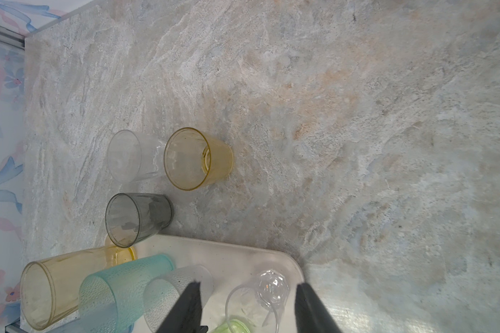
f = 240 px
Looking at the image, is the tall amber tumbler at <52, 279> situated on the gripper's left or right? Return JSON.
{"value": "left"}
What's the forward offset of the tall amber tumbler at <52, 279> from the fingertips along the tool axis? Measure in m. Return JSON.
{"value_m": 0.156}
